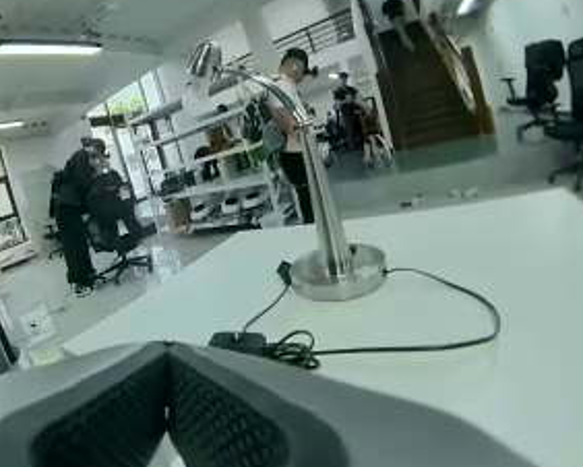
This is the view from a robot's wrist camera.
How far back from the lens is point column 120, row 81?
~3.92 meters
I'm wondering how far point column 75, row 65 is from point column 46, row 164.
~2.07 meters
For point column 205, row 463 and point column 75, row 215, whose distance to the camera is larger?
Point column 75, row 215
